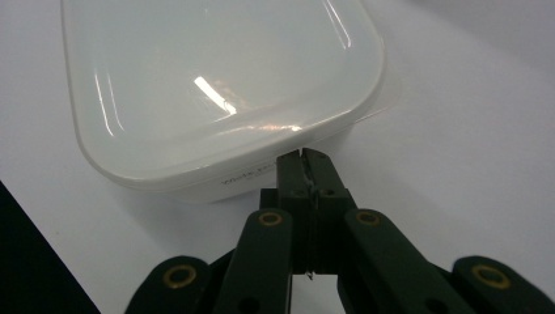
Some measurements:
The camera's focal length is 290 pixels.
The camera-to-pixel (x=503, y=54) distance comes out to 6.8 in.
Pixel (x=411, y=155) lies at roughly 6.2 in from the camera.
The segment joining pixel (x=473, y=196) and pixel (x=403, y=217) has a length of 1.5 in.
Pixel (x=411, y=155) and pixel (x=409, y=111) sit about 1.1 in from each other.
